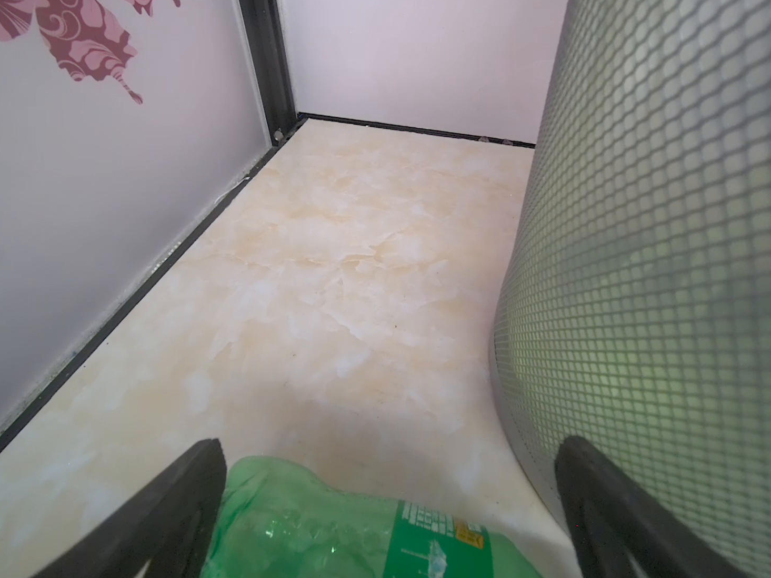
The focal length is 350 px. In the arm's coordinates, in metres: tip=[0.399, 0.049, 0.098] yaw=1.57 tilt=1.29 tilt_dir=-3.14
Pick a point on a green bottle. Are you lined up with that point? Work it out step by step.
Green bottle: pixel (313, 532)
Where the gripper would land, going straight down: (384, 503)
Offset right in the picture ≈ -0.022 m
Offset up in the picture ≈ -0.008 m
Picture right, in the arm's axes = (cos(yaw), sin(yaw)) = (cos(1.57), sin(1.57)) = (0.001, 1.000)
Picture up, in the arm's axes = (-sin(yaw), cos(yaw)) = (-1.000, 0.001)
Move = offset right × picture right + offset up × picture up = -0.022 × (0.001, 1.000) + (-0.008) × (-1.000, 0.001) = (0.008, -0.022) m
Target = tip + move = (0.399, 0.049) + (0.008, -0.022) = (0.407, 0.027) m
Length of the move = √(0.008² + (-0.022)²) = 0.023 m
Lined up (within 0.02 m)? 0.023 ≥ 0.02, so no
